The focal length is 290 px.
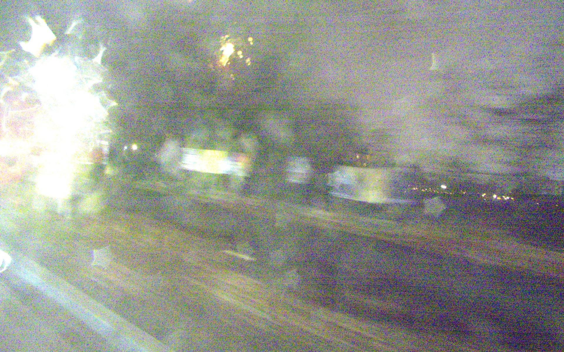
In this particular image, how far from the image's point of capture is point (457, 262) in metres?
6.04

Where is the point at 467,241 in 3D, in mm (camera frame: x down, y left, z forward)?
(1264, -4220, 6641)

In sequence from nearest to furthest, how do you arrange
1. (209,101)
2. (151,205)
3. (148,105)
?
(209,101), (151,205), (148,105)

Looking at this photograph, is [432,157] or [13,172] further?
[13,172]

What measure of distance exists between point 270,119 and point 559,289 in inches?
378

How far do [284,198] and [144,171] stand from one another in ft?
39.3

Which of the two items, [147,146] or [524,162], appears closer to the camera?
[524,162]

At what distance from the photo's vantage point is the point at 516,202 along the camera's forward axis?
6.58 m

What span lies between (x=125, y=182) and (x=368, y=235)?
1146 centimetres

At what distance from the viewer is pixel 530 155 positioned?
7.57 m

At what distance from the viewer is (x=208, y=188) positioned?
11111mm

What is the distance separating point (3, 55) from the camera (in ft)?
28.0

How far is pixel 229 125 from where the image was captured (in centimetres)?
1104

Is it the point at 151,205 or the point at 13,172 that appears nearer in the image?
the point at 151,205

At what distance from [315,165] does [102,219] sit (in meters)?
5.62

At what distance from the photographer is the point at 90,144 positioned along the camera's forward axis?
193 feet

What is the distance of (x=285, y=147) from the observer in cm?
318

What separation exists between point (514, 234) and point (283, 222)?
6.26 meters

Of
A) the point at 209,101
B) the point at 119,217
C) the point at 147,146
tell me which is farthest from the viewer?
the point at 147,146

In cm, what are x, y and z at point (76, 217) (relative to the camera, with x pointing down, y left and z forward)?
(69, 443, 622)

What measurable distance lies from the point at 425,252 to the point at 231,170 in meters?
6.69

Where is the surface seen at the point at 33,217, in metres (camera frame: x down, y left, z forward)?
(0.63, 4.90, 5.68)

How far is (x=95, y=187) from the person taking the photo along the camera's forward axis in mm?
11472
